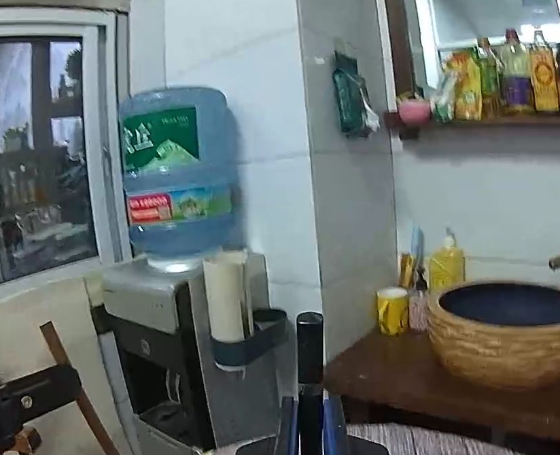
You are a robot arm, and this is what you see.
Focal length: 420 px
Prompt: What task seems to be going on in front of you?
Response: No clear task is under way; the gripper doesn't appear to be holding or handling anything.

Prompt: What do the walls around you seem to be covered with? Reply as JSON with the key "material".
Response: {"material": "tile"}

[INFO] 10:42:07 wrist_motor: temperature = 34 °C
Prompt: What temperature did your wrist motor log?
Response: 34 °C

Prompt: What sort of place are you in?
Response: A tiled indoor washing area

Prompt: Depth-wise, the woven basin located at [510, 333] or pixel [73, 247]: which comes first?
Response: the woven basin located at [510, 333]

